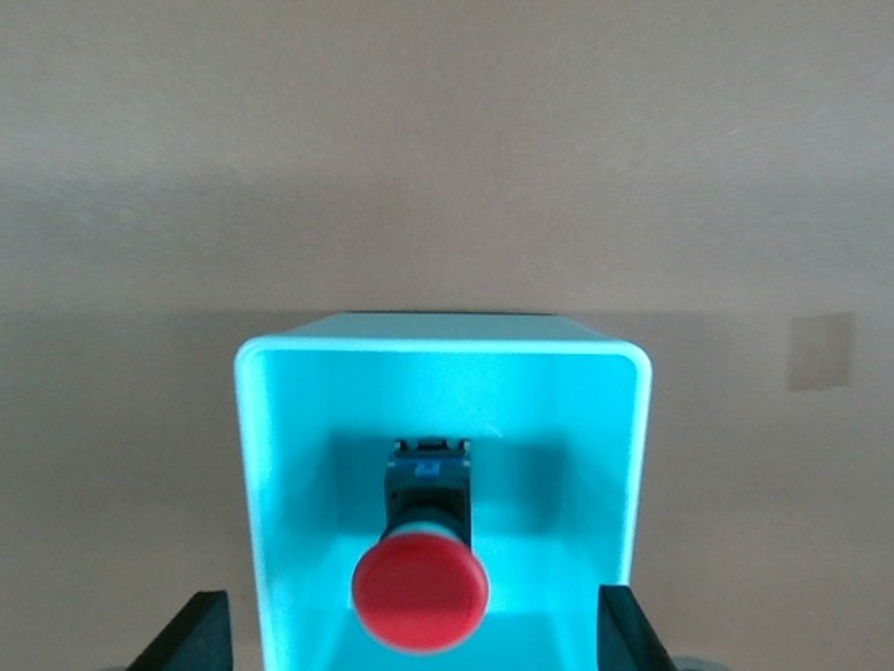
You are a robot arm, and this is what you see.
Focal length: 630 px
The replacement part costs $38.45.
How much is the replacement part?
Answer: $38.45
Camera distance of the cyan box at (x=269, y=506)?
Answer: 17.6 cm
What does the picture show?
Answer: A red push button with a black base sits inside a bright cyan bin on a brownish surface, with dark gripper fingers at the bottom edge.
To line the hand up with the cyan box at (x=269, y=506), how far left or right, and how far up or down?
Answer: left: 4.3 cm, then up: 2.2 cm
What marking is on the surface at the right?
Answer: A slightly darker rectangular patch
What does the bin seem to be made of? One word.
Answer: Plastic
